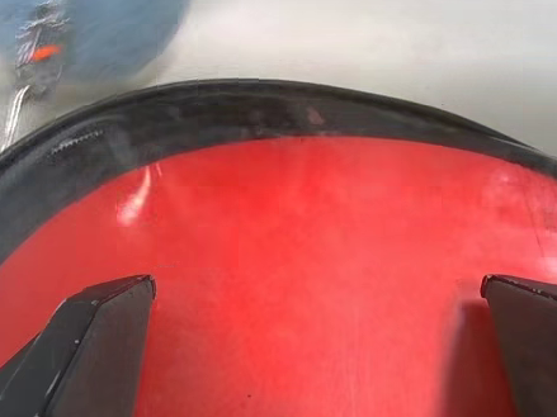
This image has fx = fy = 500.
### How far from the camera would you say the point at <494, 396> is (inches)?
Roughly 3.7 in

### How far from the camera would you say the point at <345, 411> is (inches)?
Roughly 3.6 in

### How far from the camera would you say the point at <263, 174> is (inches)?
Roughly 5.4 in

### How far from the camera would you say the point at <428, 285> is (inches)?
Roughly 4.4 in

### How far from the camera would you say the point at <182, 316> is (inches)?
Roughly 4.2 in

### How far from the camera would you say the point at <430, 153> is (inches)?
Roughly 5.6 in

